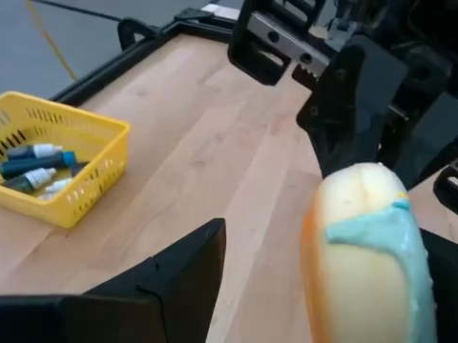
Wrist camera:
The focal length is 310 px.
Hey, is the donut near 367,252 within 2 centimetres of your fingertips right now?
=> no
